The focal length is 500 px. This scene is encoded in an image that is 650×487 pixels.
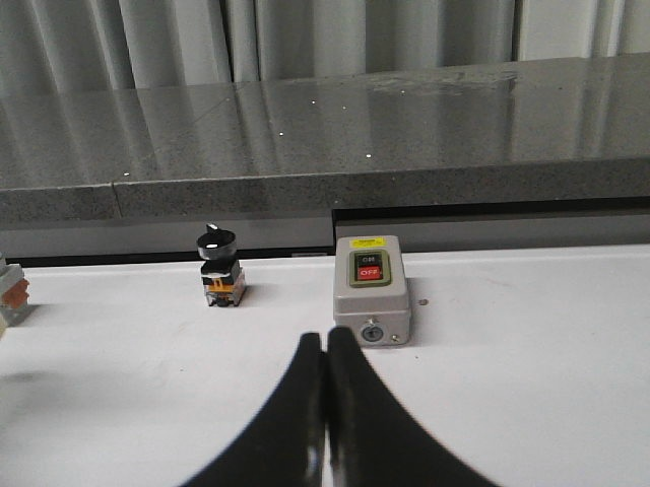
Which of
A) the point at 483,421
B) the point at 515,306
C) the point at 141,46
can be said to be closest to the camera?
the point at 483,421

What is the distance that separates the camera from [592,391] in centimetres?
33.8

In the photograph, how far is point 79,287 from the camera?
0.520 metres

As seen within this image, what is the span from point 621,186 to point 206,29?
848 mm

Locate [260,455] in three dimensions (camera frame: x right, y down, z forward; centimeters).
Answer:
(-0.8, 3.0, 6.7)

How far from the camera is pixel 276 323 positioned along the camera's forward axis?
438 mm

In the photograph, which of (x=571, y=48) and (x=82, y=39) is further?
(x=82, y=39)

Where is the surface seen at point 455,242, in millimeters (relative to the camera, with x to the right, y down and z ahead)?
(141, 12, 527)

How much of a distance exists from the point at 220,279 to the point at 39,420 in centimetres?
16.9

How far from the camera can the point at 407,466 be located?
0.064m

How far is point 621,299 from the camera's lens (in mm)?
427

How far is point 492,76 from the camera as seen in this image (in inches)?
35.17

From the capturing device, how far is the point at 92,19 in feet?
3.542

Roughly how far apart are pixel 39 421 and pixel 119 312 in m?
0.131

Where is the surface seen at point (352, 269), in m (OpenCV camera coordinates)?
(0.026, 0.031, 0.409)

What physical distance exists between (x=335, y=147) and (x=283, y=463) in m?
0.525

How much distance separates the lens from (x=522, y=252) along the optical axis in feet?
1.680

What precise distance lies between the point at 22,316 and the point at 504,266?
0.464m

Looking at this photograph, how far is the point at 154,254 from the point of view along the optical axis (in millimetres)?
559

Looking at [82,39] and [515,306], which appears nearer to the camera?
[515,306]

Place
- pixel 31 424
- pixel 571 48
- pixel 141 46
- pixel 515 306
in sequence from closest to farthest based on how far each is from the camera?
1. pixel 31 424
2. pixel 515 306
3. pixel 571 48
4. pixel 141 46

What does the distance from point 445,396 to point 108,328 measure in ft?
0.973

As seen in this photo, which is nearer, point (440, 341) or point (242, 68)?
point (440, 341)
